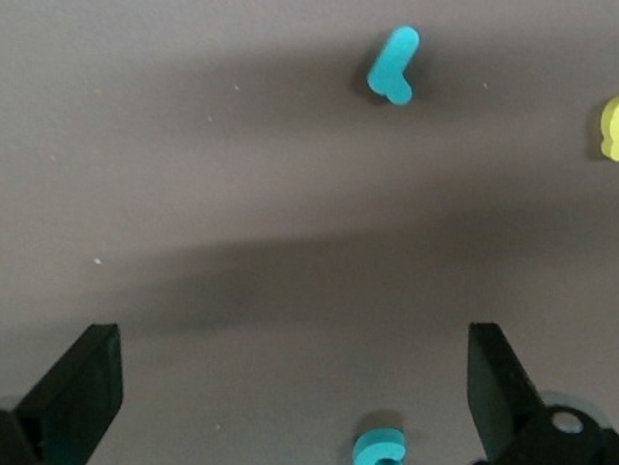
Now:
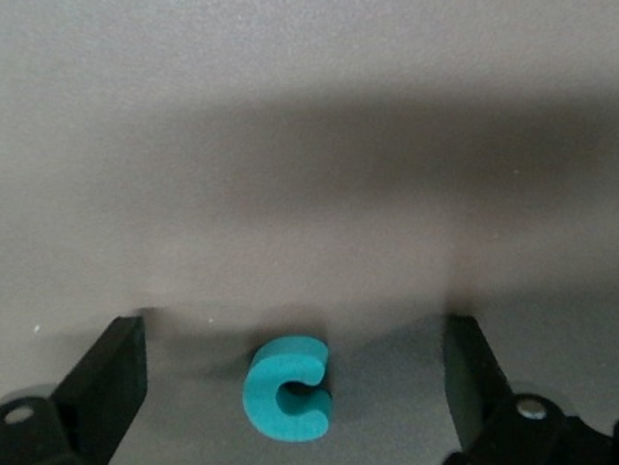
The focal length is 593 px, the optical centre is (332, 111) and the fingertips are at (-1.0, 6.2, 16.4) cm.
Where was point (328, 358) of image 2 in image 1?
[401, 441]
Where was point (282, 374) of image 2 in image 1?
[377, 454]
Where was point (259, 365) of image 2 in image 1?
[362, 452]
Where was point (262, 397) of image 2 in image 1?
out of view
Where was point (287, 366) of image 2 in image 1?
[380, 450]
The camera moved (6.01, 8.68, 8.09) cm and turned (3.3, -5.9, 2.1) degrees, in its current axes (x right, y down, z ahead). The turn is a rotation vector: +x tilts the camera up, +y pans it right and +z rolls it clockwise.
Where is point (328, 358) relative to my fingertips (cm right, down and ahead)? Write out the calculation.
In image 1: (401, 441)
Lens distortion: small
Without the rotation = (401, 441) rotated by (-3.3, 5.9, -2.1) degrees = (481, 490)
Disparity in x = 481 - 328 = 153 px
Pixels from centre = 481 - 332 = 149 px
Depth = (focal length * move right - pixels from centre * move ahead) / disparity = (593 * 6.01 - 149 * 8.09) / 153 = (3563.93 - 1205.41) / 153 = 2358.52 / 153 = 15.4 cm
Right of the camera = (x - centre x) * depth / focal length = (328 - 332) * 15.4 / 593 = -0.1 cm
Down from the camera = (y - centre y) * depth / focal length = (358 - 111) * 15.4 / 593 = 6.4 cm
From the fingertips = (right, down, depth) - fingertips = (-0.1, 6.4, 15.4) - (-1.0, 6.2, 16.4) = (0.9, 0.2, -1.0) cm
Between the fingers? yes
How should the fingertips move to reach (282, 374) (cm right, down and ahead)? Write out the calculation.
In image 1: (377, 454)
Lens distortion: small
Without the rotation = (377, 454) rotated by (-3.3, 5.9, -2.1) degrees = (456, 504)
Disparity in x = 456 - 282 = 174 px
Pixels from centre = 456 - 332 = 124 px
Depth = (focal length * move right - pixels from centre * move ahead) / disparity = (593 * 6.01 - 124 * 8.09) / 174 = (3563.93 - 1003.16) / 174 = 2560.77 / 174 = 14.7 cm
Right of the camera = (x - centre x) * depth / focal length = (282 - 332) * 14.7 / 593 = -1.2 cm
Down from the camera = (y - centre y) * depth / focal length = (374 - 111) * 14.7 / 593 = 6.5 cm
From the fingertips = (right, down, depth) - fingertips = (-1.2, 6.5, 14.7) - (-1.0, 6.2, 16.4) = (-0.2, 0.3, -1.7) cm
Between the fingers? yes
